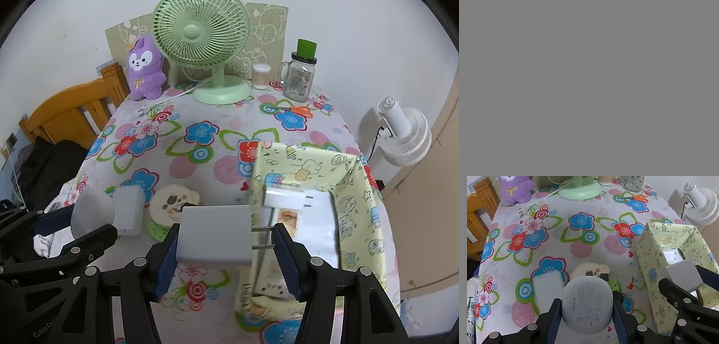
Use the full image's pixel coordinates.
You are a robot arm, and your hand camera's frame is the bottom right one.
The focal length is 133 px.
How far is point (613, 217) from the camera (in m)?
0.384
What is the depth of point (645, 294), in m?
0.267
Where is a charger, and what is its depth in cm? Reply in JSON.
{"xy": [681, 275], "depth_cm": 11.8}
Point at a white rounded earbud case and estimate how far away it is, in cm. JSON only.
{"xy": [587, 304], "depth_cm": 10.8}
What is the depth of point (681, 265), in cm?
12.4
